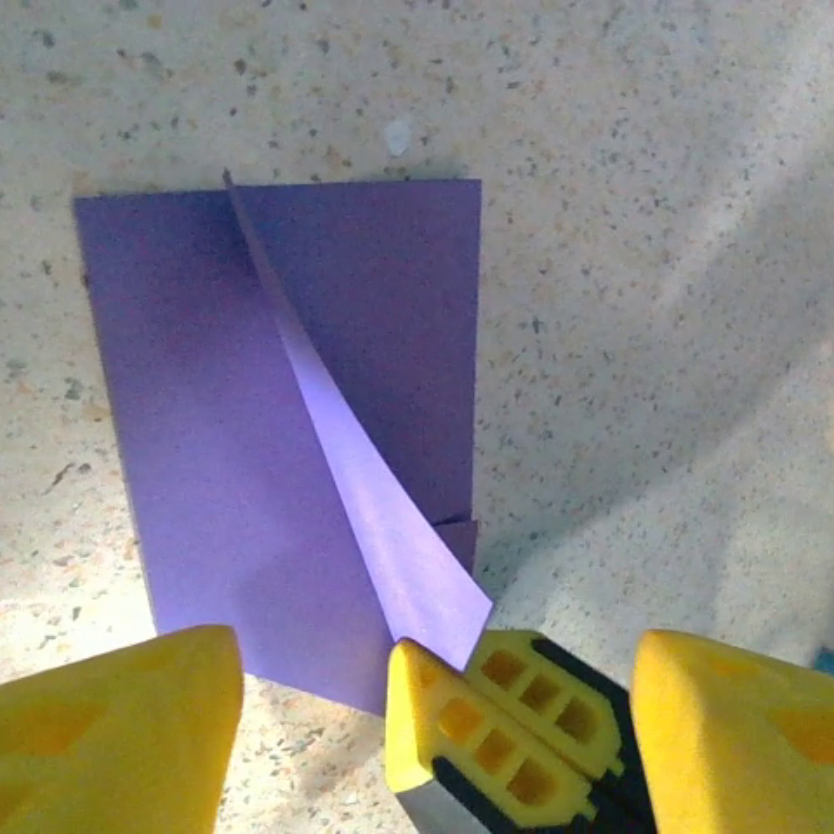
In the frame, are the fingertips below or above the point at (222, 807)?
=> above
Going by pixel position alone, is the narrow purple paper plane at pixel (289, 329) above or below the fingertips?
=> above
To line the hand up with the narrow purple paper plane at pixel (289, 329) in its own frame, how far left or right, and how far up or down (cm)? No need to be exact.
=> left 3 cm, up 2 cm
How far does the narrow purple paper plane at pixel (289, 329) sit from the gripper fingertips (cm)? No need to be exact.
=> roughly 8 cm
